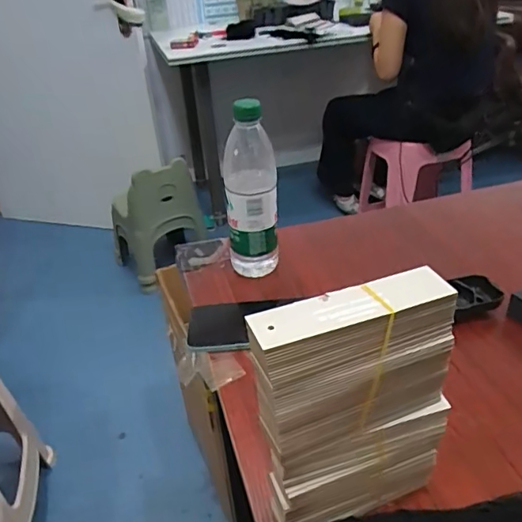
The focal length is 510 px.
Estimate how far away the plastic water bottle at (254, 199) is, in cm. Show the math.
Edges: (247, 97), (252, 278)
True span ≈ 22.2 cm
Span in the image = √((252 − 247)² + (278 − 97)²) = 181 px
Distance = focal length × true span / span in the image = 510 × 22.2 / 181 = 62.6 cm
